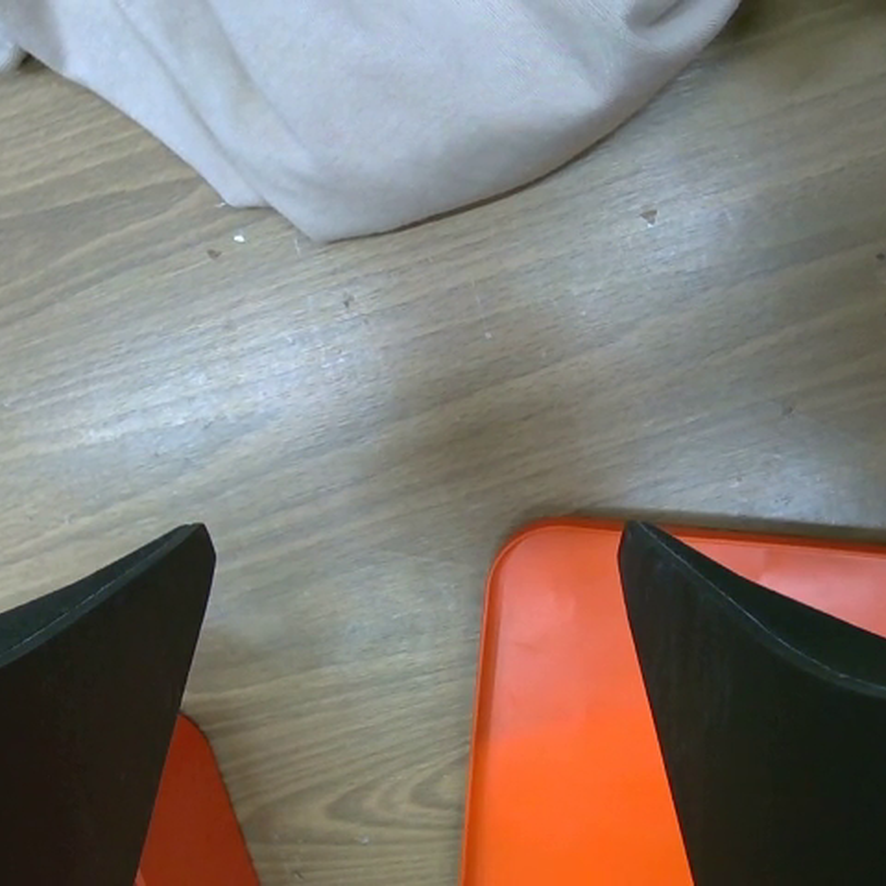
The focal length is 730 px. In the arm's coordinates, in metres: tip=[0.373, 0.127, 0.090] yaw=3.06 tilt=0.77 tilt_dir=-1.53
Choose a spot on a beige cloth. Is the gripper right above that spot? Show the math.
Beige cloth: pixel (399, 93)
Where the gripper would land: (449, 484)
Error right in the image: about -0.007 m
Error up in the image: about 0.102 m
Image right, in the arm's axes = (cos(yaw), sin(yaw)) = (cos(3.06), sin(3.06)) = (-0.997, 0.082)
Image up, in the arm's axes = (-sin(yaw), cos(yaw)) = (-0.082, -0.997)
Move = error right * image right + error up * image up = -0.007 * (-0.997, 0.082) + 0.102 * (-0.082, -0.997) = (-0.001, -0.102) m
Goal = tip + move = (0.373, 0.127) + (-0.001, -0.102) = (0.372, 0.025) m
Length of the move = sqrt((-0.001)^2 + (-0.102)^2) = 0.102 m
Lined up (within 0.02 m)? 0.102 >= 0.02, so no
